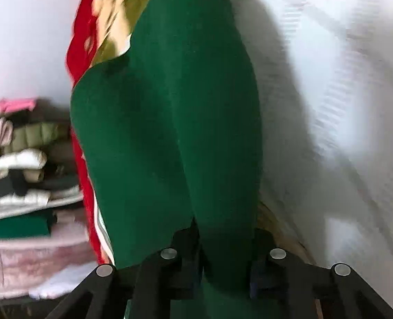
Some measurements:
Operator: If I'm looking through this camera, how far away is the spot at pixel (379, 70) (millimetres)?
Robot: Around 80 millimetres
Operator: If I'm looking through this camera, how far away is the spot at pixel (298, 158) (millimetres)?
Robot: Around 133 millimetres
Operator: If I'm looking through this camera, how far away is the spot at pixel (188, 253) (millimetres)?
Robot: Around 84 millimetres
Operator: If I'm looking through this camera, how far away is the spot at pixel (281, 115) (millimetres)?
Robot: Around 139 millimetres
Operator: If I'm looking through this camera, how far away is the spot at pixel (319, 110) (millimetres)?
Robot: Around 117 millimetres
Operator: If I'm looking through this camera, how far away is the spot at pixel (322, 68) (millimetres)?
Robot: Around 109 millimetres
